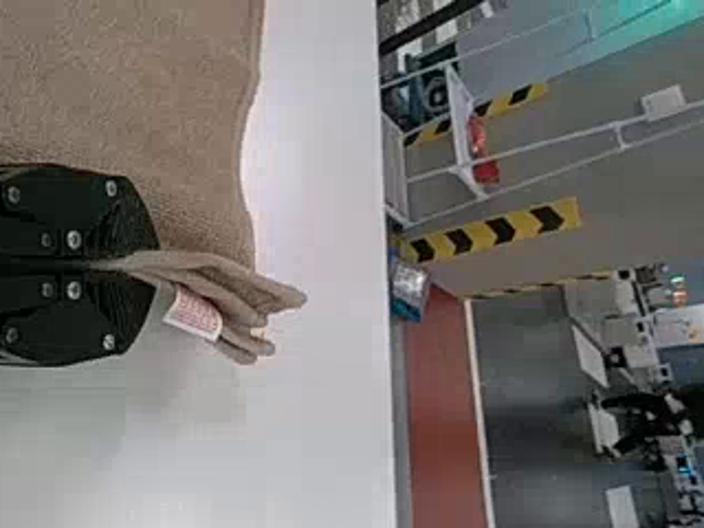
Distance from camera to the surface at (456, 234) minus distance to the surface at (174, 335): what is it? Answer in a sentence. The gap is 1.99 m.
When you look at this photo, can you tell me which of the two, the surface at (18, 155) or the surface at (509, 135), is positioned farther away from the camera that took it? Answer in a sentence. My answer is the surface at (509, 135).
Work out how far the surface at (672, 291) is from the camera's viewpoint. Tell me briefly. Estimated at 10.91 m.
